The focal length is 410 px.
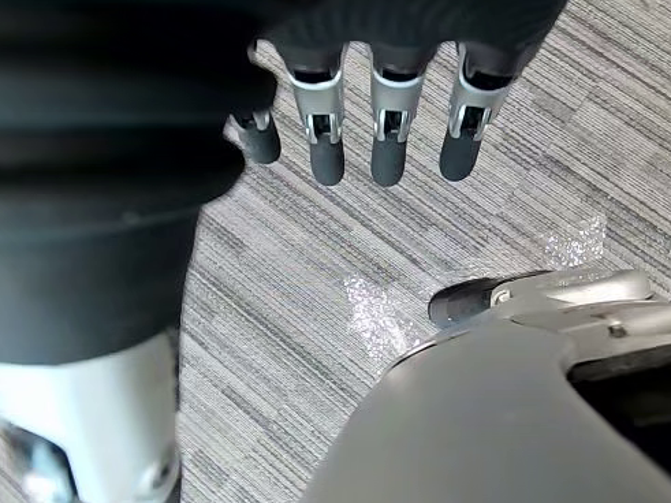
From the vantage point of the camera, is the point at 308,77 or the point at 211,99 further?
the point at 308,77

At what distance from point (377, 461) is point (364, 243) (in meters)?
0.52

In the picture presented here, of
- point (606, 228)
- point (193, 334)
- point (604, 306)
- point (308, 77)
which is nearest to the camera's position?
point (308, 77)

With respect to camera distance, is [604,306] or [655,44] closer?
[604,306]

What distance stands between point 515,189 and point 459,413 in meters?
0.53

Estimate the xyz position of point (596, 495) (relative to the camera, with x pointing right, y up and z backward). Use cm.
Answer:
(4.5, -4.2, -6.7)

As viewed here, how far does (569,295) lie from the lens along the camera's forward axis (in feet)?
0.61

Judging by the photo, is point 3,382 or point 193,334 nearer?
point 3,382

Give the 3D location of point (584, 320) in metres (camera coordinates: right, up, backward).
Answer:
(0.088, -0.024, -0.139)

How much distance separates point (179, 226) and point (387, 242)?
0.54m

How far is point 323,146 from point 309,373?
49.9 cm

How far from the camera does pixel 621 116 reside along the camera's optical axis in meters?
0.54

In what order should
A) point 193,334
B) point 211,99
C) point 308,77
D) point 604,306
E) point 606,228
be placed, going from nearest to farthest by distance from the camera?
point 211,99
point 308,77
point 604,306
point 606,228
point 193,334

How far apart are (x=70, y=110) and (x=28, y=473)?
6.6cm

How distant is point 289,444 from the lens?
60.9cm

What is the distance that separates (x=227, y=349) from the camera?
0.64m

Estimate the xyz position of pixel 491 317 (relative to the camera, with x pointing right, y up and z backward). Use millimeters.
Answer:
(69, -29, -177)

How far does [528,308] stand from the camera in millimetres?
184

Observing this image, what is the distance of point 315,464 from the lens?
0.60 meters

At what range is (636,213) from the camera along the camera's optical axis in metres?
0.53

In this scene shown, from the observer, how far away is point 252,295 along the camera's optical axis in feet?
2.08

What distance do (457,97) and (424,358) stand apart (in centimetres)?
8.2

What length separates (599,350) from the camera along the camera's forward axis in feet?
0.40
